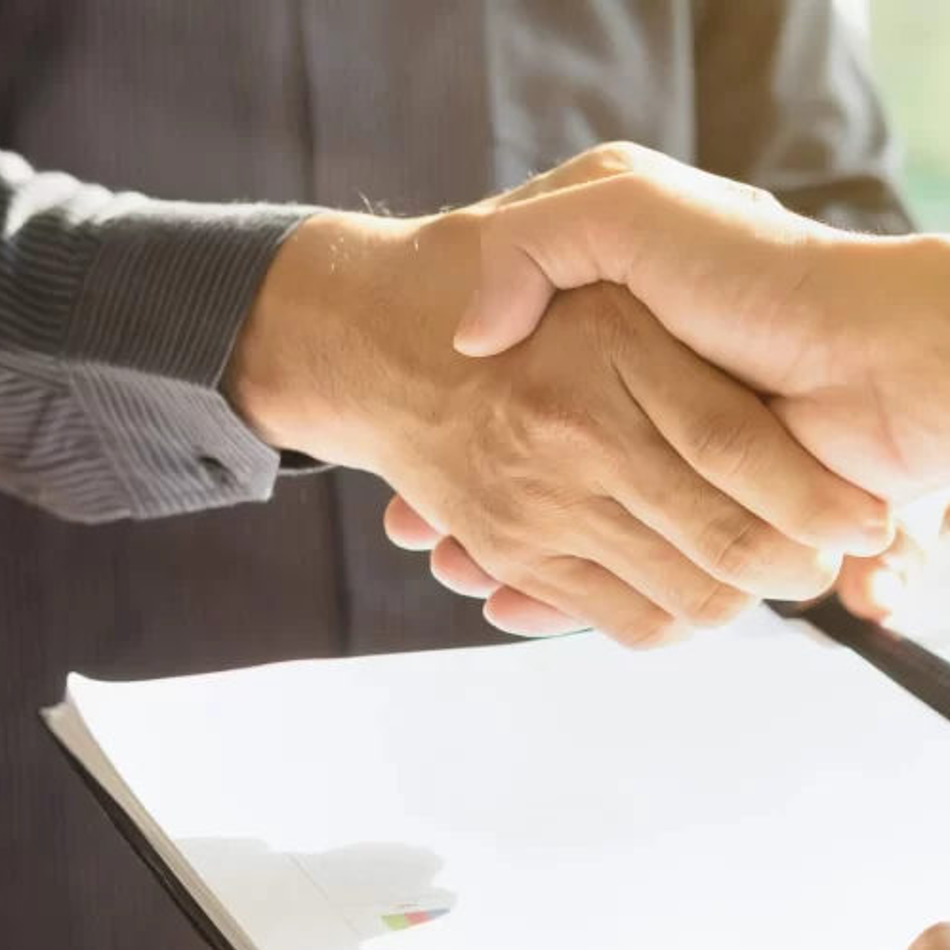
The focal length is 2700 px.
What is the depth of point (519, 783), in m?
0.711
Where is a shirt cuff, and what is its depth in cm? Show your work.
Location: (174, 350)
Endpoints: (166, 516), (178, 206)
Span in pixels = sqrt((178 - 166)**2 + (516 - 206)**2) = 310 px
Real span ~ 9.2 cm
Depth = focal length * real span / span in pixels = 2700 * 9.2 / 310 = 80.1 cm
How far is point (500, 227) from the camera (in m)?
0.782
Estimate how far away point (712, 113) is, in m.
1.026
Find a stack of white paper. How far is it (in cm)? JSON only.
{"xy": [601, 842], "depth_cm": 67.6}
